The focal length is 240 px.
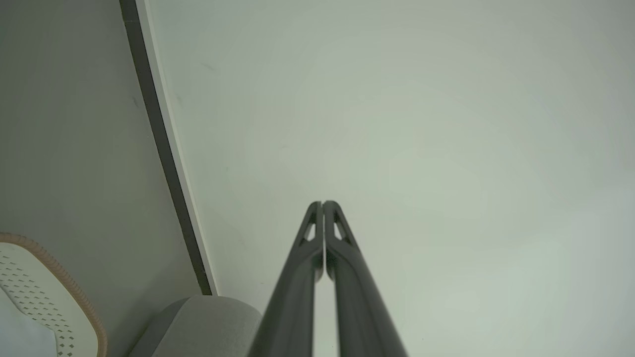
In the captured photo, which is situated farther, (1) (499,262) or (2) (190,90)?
(1) (499,262)

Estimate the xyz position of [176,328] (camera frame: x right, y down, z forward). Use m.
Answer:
(-0.372, 0.365, 0.615)

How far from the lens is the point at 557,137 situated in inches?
24.90

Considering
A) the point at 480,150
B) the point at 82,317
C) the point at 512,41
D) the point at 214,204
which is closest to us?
the point at 82,317

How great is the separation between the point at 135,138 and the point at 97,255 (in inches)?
11.73

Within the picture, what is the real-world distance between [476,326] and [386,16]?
3.943ft

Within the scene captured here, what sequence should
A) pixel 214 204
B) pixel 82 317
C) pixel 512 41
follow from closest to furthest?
1. pixel 82 317
2. pixel 512 41
3. pixel 214 204

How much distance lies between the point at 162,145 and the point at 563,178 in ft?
3.873

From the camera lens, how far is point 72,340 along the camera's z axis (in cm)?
36.5

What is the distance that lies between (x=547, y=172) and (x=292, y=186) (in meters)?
0.750

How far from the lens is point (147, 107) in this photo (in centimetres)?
63.9

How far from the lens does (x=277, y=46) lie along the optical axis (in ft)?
1.874

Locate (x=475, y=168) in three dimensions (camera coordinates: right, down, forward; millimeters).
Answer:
(449, -62, 686)

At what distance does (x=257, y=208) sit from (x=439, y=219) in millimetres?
583

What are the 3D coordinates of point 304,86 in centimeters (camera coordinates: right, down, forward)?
(-3.6, -26.2, 61.0)

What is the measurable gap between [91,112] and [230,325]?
0.601 m

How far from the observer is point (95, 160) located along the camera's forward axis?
1.657 ft

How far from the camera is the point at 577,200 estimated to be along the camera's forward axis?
71.4cm

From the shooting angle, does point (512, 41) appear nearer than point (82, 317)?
No

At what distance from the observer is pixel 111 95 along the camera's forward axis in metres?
0.536

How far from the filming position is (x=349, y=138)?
66.5 cm

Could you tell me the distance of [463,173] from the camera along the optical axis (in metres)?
0.696
